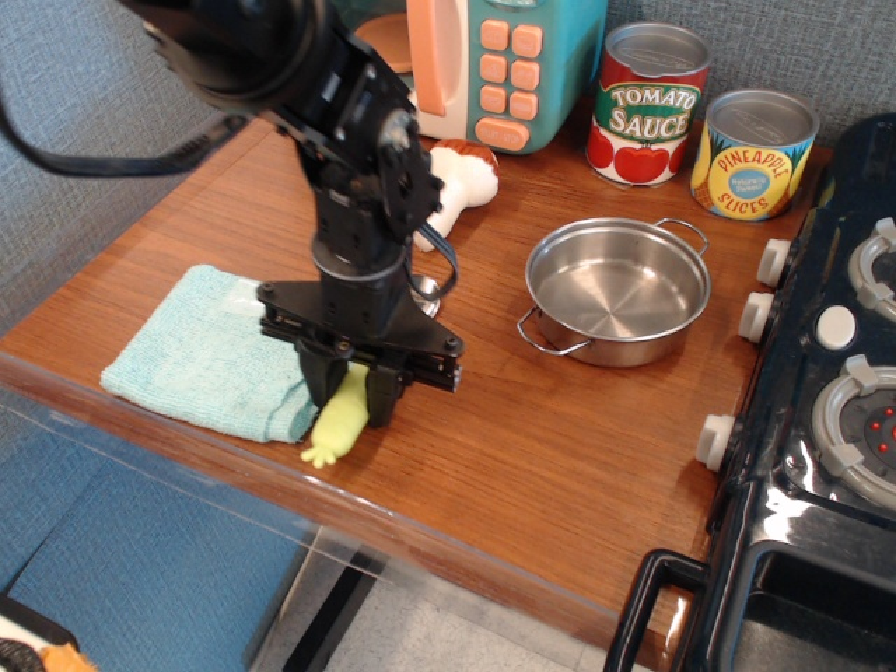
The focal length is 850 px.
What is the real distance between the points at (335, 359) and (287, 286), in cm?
4.7
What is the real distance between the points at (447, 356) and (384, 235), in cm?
6.8
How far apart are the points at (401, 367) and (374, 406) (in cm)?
3.4
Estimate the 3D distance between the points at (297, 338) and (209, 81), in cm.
17.8
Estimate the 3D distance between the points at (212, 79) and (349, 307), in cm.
15.3
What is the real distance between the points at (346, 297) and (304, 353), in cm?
4.8
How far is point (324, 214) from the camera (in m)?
0.351
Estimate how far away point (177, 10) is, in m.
0.214
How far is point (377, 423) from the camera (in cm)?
43.6
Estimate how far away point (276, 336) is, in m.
0.425
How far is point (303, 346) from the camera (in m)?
0.409
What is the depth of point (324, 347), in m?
0.411
